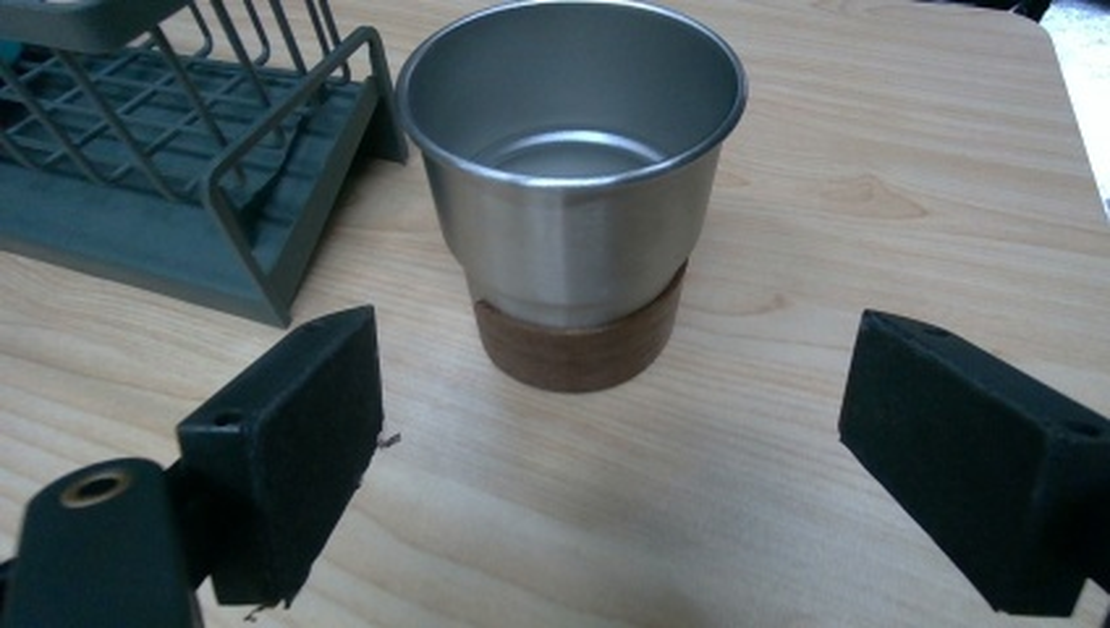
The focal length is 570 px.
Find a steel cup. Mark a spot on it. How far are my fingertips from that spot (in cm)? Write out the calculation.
Where the fingertips would meet: pixel (599, 346), depth ≈ 11.2 cm
Steel cup: pixel (572, 184), depth ≈ 10.4 cm
Ahead = object depth - fingertip depth = 10.4 - 11.2 = -0.8 cm
Right of the fingertips ≈ -0.6 cm
Down from the fingertips ≈ -3.0 cm
Distance = √(ahead² + right² + down²) = √((-0.8)² + (-0.6)² + (-3.0)²) = 3.2 cm
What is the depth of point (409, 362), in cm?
18.1
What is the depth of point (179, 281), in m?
0.191
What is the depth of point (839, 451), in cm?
15.7
